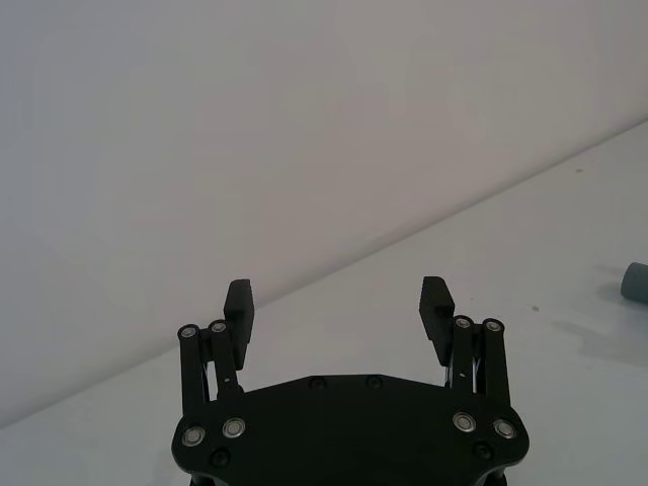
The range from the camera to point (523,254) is 16.1 inches.
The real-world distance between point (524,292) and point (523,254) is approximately 2.4 inches.
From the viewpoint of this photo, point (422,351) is 12.9 inches away.
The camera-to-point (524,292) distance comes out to 14.2 inches.
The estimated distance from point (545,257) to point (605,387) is 6.2 inches.
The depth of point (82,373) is 14.9 inches.
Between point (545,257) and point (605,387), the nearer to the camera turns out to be point (605,387).
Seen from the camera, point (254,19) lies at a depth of 12.8 inches.
